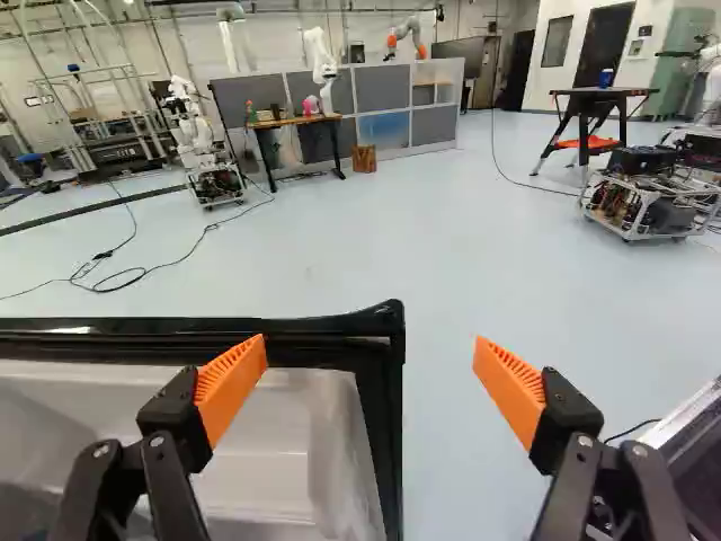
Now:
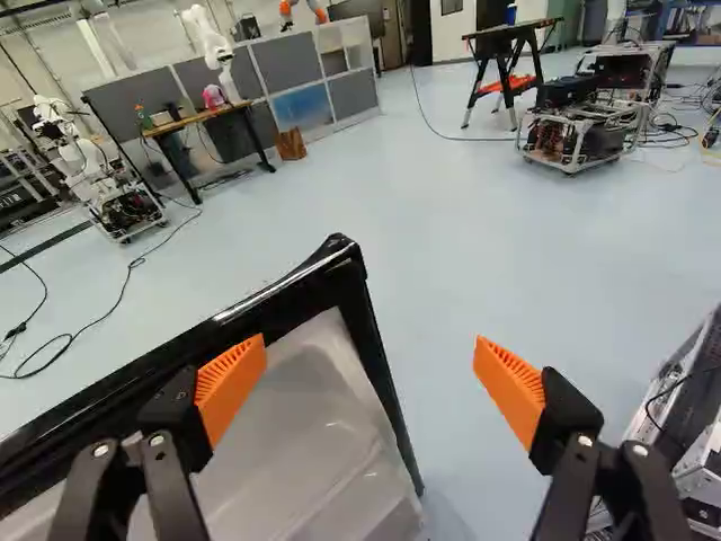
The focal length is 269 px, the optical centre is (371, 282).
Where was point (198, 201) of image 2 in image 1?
[274, 190]
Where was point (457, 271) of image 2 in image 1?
[483, 303]
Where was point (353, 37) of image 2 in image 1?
[446, 75]
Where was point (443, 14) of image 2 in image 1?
[542, 66]
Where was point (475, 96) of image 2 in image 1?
[551, 148]
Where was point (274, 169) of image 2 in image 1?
[344, 177]
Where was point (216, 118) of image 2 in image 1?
[308, 125]
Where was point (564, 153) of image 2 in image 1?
[626, 220]
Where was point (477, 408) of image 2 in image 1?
[460, 426]
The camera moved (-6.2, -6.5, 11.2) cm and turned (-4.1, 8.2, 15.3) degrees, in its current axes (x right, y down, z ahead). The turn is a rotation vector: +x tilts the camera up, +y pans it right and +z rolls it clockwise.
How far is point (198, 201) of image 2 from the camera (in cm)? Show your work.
Match in image 1: (274, 190)
Lens distortion: small
Without the rotation = (274, 190) rotated by (4.1, -8.2, -15.3) degrees = (199, 198)
Disparity in y = 198 - 201 = -3 px, too small to triangulate
Depth by eye ≈ 280.3 cm
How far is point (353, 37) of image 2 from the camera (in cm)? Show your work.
Match in image 1: (446, 75)
Lens distortion: small
Without the rotation = (446, 75) rotated by (4.1, -8.2, -15.3) degrees = (348, 38)
Disparity in x = 348 - 353 = -5 px, too small to triangulate
Depth by eye ≈ 351.1 cm
